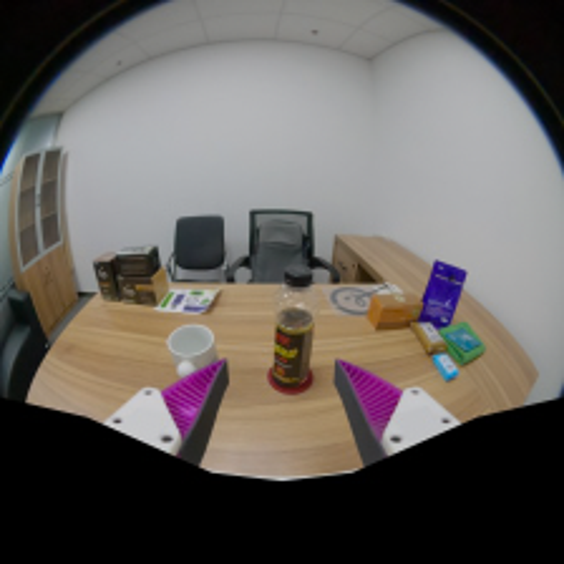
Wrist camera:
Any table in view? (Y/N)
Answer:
Y.
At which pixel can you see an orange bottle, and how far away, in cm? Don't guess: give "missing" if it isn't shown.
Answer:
missing
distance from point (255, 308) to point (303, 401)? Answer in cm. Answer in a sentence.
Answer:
That's roughly 32.6 cm.
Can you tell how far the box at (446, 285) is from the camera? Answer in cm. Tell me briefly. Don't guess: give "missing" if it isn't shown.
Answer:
Maybe 52.0 cm.
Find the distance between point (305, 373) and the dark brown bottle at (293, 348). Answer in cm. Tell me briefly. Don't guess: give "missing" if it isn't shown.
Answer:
7.8 cm
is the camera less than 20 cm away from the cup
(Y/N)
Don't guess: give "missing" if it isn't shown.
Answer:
N.
